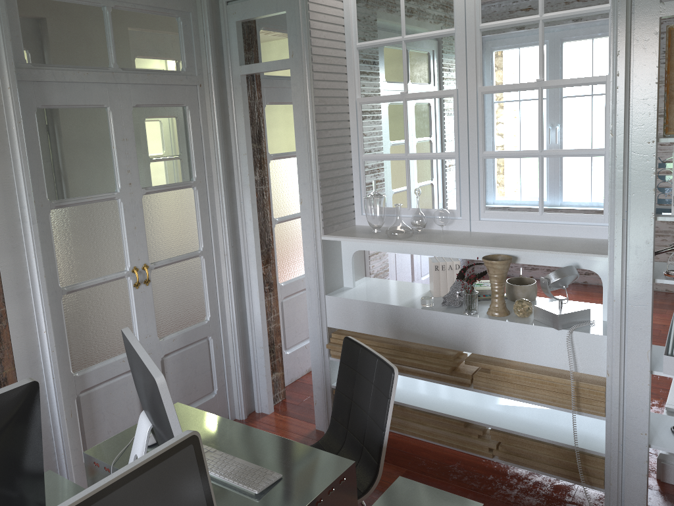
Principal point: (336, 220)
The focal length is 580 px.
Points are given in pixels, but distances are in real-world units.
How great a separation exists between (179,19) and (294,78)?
0.73m

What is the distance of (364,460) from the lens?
88.5 inches

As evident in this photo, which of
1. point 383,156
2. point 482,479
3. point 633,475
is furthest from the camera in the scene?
point 383,156

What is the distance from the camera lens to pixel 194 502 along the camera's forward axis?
3.80 feet

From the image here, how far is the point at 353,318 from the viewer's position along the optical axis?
3242 mm

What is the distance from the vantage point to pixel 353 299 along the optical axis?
3223 mm

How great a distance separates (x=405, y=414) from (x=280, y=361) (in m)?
1.06

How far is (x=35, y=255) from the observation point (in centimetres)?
257

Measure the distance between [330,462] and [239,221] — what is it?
195 cm

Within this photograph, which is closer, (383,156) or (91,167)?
(91,167)

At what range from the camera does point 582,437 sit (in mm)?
2712

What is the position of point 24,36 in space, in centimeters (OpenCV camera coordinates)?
(-138, -81, 257)

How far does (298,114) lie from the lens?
322 cm

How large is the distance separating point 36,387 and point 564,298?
2.15 meters

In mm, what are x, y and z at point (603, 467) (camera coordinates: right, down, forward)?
(1183, 1094, 2584)

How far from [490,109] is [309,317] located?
5.04 ft

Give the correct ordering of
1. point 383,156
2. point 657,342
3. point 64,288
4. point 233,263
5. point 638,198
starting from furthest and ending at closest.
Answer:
point 657,342 > point 233,263 > point 383,156 > point 64,288 > point 638,198

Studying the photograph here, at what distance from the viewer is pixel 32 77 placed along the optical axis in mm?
2581

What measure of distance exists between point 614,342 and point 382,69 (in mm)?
1837

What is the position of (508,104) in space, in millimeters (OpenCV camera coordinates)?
(856, -578, 2910)

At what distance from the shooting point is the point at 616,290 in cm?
241

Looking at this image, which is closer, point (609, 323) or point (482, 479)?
point (609, 323)
